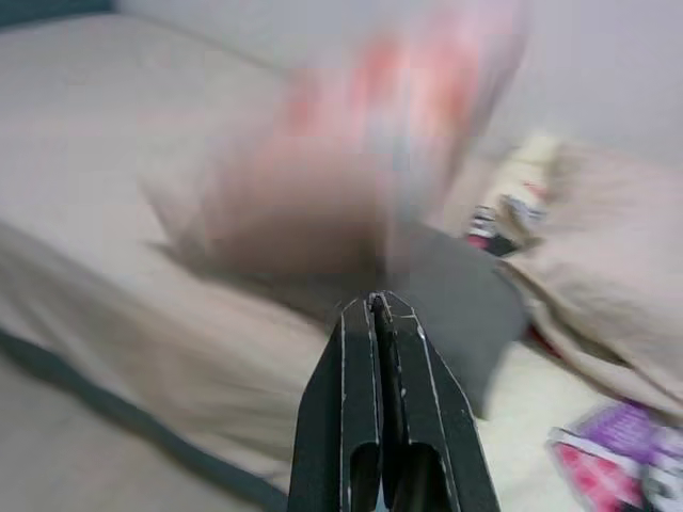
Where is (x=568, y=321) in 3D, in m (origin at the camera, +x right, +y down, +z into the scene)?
(0.297, 0.089, 0.577)

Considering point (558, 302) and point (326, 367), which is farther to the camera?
point (558, 302)

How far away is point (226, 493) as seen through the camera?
852mm

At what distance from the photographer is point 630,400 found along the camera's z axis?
559 millimetres

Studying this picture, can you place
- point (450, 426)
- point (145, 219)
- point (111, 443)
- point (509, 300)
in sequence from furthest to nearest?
1. point (111, 443)
2. point (145, 219)
3. point (509, 300)
4. point (450, 426)

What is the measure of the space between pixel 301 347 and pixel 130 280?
0.26 meters

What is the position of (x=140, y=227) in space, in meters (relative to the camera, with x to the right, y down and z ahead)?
(-0.321, -0.043, 0.683)

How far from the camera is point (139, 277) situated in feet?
2.02

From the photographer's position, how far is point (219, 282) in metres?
0.63

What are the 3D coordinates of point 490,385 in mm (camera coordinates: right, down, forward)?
(160, 143, 476)

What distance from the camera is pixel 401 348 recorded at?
79 mm

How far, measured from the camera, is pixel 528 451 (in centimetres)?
48.0

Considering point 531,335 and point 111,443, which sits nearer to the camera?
point 531,335

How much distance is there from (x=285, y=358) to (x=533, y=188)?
0.66 metres

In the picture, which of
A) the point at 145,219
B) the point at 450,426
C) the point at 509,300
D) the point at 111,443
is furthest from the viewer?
the point at 111,443

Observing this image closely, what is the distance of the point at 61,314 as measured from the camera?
68.3 cm

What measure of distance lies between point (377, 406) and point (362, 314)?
26 mm

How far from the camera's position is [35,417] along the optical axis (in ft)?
2.94

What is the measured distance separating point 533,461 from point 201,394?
432 millimetres

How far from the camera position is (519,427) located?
50.0 cm

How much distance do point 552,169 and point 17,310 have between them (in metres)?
1.07

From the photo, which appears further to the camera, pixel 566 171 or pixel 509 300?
pixel 566 171

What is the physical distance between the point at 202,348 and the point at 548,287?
18.12 inches
